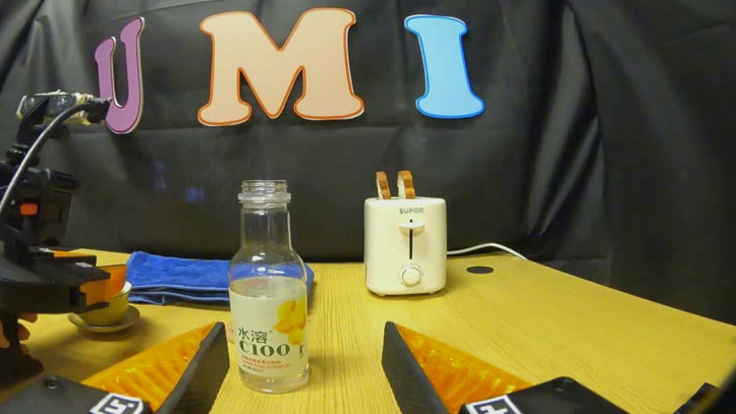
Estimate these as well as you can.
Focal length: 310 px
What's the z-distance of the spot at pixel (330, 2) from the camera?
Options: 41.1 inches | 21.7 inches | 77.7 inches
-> 21.7 inches
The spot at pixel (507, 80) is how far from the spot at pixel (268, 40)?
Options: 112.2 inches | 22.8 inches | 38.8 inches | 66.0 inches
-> 22.8 inches
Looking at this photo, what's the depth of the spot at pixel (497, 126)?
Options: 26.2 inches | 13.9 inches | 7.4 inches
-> 26.2 inches
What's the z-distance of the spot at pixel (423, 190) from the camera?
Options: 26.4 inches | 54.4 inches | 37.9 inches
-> 26.4 inches
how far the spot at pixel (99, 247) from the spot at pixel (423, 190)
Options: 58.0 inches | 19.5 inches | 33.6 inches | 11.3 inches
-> 33.6 inches
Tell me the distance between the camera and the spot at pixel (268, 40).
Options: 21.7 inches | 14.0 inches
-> 21.7 inches
